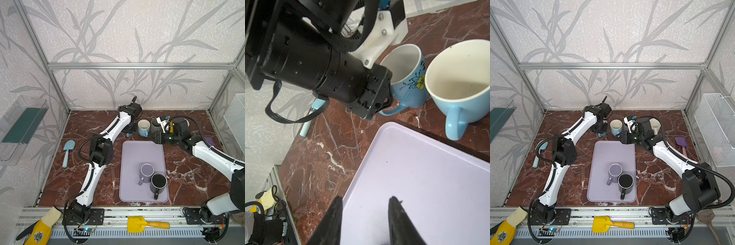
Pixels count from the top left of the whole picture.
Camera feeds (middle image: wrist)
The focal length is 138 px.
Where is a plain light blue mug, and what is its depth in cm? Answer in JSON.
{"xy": [465, 80], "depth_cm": 23.1}
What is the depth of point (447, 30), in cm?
32.6
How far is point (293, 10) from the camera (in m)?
0.109
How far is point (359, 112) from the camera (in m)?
0.182
